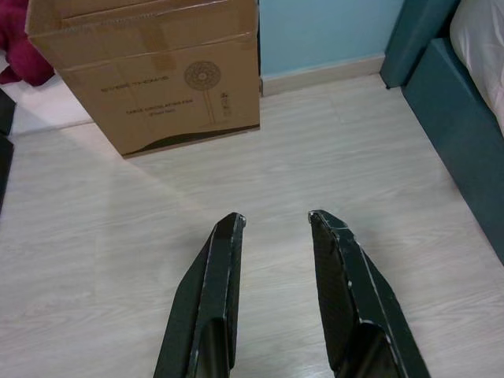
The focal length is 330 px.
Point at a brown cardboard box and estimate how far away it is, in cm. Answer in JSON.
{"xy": [161, 71], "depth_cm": 70.2}
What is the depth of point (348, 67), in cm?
101.9
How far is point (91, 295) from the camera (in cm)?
79.5
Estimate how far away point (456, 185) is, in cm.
89.1
